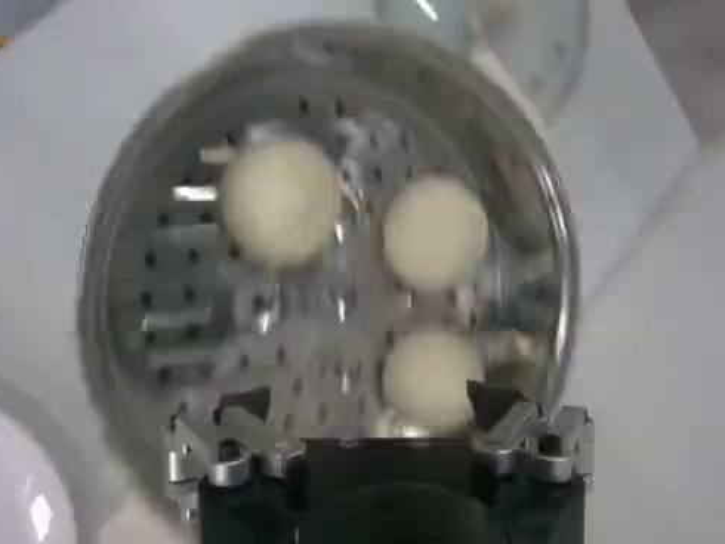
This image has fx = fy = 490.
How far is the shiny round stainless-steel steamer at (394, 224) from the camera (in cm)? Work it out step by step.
Real span: about 28.7 cm
Edge pixels: (83, 280), (562, 194)
Apparent span = sqrt((562 - 83)^2 + (280 - 194)^2) = 487 px
Depth = focal length * real span / apparent span = 490 * 28.7 / 487 = 28.9 cm
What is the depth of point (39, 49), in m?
0.390
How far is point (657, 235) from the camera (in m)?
0.633
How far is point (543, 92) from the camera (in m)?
0.582
